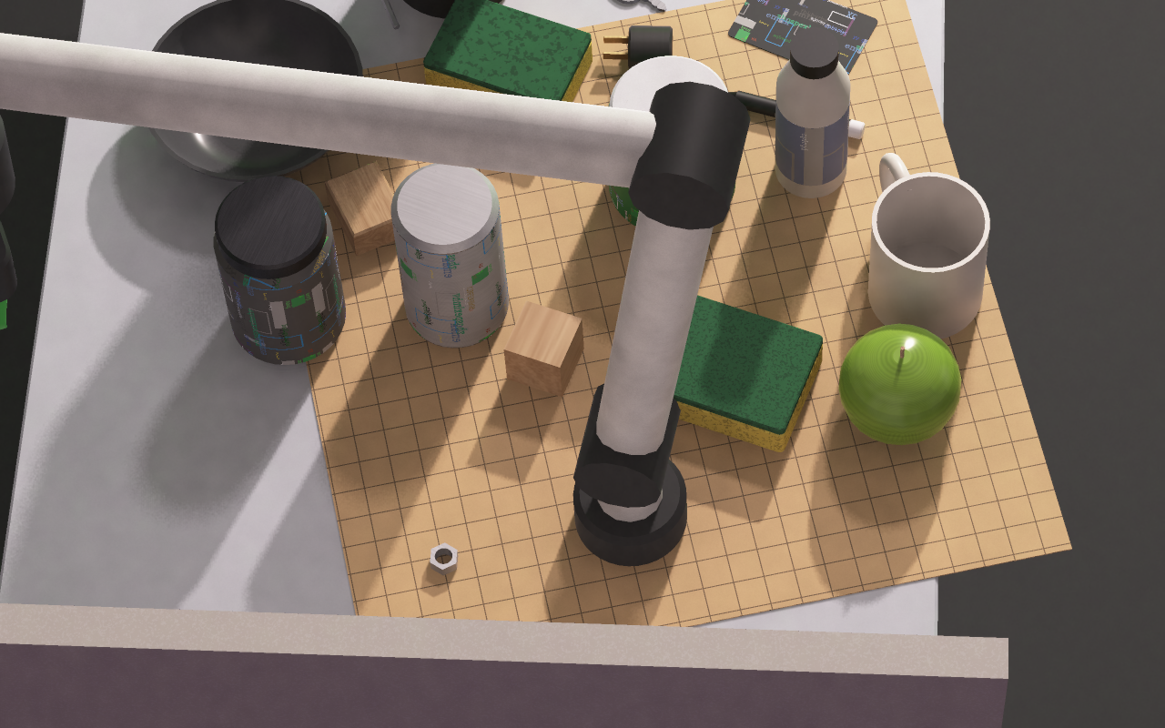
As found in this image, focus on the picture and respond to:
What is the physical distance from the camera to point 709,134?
199.3 centimetres

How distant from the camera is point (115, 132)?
2.545m

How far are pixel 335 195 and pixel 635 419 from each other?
1.125 feet

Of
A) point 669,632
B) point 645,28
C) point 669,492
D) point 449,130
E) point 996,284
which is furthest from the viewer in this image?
point 996,284

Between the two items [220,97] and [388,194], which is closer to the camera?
[220,97]

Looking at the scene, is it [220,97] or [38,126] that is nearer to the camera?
[220,97]

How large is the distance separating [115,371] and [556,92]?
33.6 centimetres

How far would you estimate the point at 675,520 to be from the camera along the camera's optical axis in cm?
235.0

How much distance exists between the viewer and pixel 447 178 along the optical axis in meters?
2.371

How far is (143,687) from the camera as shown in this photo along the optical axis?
1.781 metres

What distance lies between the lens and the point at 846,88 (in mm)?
2420

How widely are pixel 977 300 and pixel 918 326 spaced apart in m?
0.042

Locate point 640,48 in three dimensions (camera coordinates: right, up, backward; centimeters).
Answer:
(3.8, 20.6, -253.3)

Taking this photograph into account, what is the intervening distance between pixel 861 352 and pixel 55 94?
1.831ft

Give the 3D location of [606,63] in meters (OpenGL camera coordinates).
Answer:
(0.016, 0.198, -2.557)

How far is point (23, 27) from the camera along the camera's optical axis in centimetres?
358.0

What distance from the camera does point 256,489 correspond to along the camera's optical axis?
2.409m

